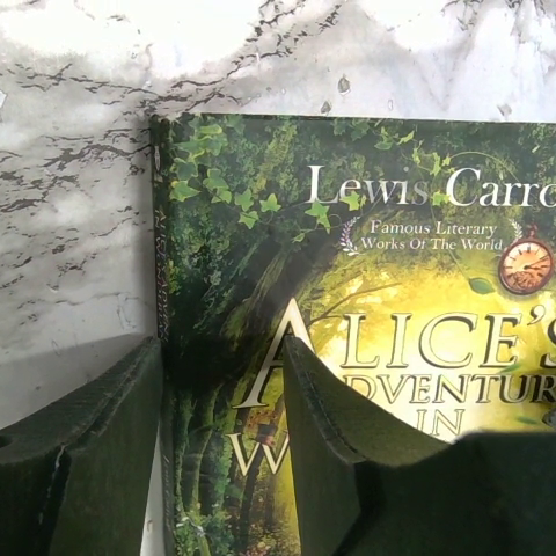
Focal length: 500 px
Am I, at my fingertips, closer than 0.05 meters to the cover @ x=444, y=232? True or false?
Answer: false
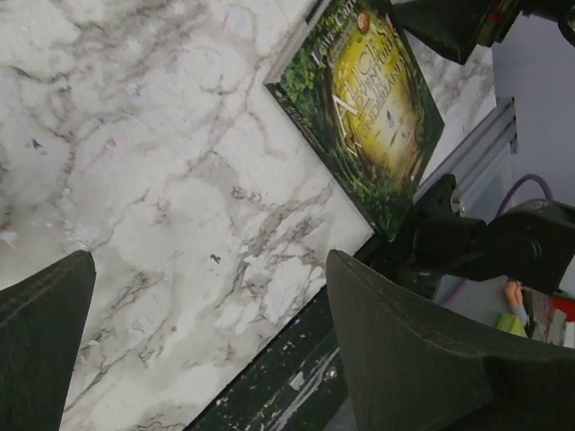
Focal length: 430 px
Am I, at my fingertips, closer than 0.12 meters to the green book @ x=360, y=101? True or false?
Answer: false
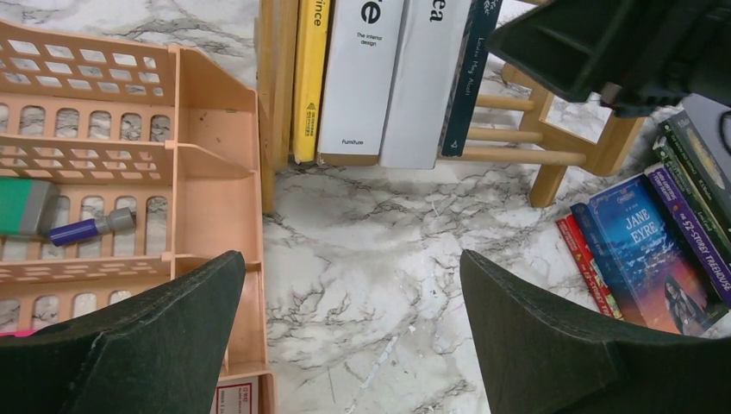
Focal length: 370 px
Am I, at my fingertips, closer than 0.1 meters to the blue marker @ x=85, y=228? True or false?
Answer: false
